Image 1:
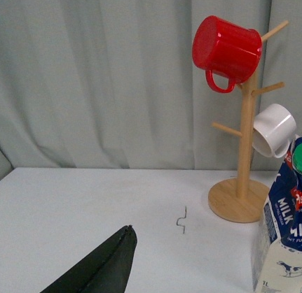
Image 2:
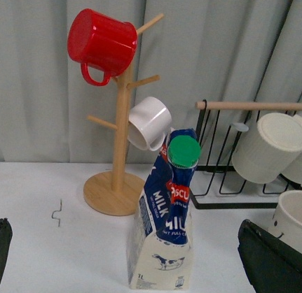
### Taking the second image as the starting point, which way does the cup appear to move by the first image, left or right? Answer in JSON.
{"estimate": "right"}

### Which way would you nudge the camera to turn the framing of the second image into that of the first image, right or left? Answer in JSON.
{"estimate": "left"}

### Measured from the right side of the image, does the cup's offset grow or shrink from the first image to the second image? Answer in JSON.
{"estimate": "grow"}

